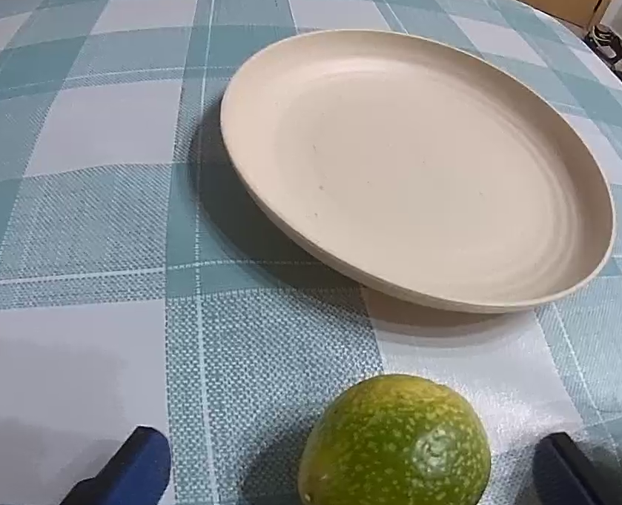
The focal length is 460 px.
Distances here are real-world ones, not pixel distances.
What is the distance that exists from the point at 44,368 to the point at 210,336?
2.79 inches

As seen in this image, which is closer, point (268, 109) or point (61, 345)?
point (61, 345)

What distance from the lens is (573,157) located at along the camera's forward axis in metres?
0.255

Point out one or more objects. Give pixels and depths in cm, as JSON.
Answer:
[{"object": "cream plate", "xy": [585, 277], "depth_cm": 18.5}, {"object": "larger green fruit", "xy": [396, 460], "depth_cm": 11.1}]

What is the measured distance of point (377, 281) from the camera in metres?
0.167

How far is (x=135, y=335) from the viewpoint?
0.558ft

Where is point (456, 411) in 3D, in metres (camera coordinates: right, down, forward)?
(0.042, 0.046, 0.123)

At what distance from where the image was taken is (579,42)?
18.97 inches

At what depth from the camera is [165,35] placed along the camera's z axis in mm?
315

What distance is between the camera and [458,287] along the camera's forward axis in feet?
0.652

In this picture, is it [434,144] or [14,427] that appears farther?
[434,144]

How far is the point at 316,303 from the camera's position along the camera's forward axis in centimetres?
18.9

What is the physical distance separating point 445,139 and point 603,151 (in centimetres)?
15.9

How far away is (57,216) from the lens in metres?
0.200

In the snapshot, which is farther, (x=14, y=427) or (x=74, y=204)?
(x=74, y=204)

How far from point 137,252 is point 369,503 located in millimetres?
142

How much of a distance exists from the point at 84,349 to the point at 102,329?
11 millimetres

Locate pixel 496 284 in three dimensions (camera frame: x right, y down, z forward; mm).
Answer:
(87, 14, 202)
